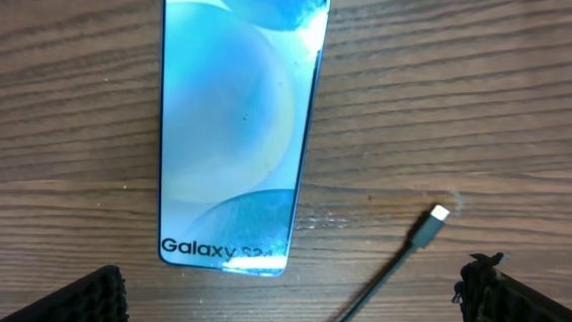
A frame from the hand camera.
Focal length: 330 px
depth of the surface at column 257, row 124
Answer in metres. ~0.168 m
Along the viewing direction, how far away is the surface at column 13, row 154? Answer in metres. ~0.177 m
Which is further into the scene, the surface at column 545, row 94 or the surface at column 564, row 235? the surface at column 564, row 235
How far away from the viewer does the surface at column 342, row 81 sit? Answer in metres. ~0.171 m
I want to know how far the surface at column 458, row 186 is from the camera. Answer in metres. ~0.192 m
Less than 0.1 m from the camera: is that where the surface at column 514, row 192 is? no
What is the direct line distance between the surface at column 514, row 192 and the surface at column 342, row 81? Answer in metres. ~0.125 m
